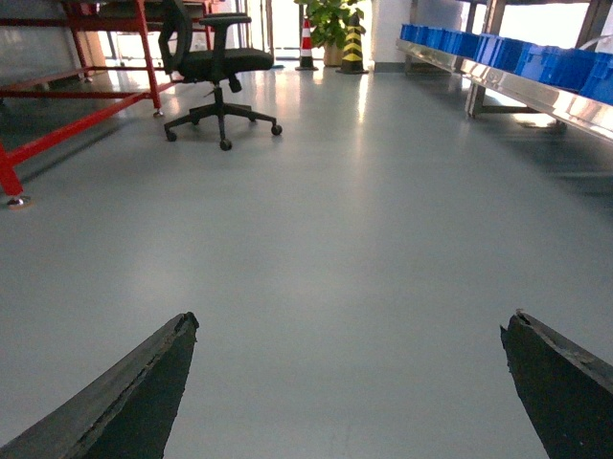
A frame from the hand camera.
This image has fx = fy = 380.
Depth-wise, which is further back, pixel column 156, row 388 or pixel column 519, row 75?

Pixel column 519, row 75

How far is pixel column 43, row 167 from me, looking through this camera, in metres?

1.79 meters

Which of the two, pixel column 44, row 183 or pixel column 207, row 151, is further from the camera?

Pixel column 207, row 151

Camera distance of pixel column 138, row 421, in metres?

0.08 meters

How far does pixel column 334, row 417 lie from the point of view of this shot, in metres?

0.71 meters

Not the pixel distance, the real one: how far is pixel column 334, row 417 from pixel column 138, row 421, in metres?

0.70 meters

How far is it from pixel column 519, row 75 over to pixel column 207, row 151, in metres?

1.57 meters

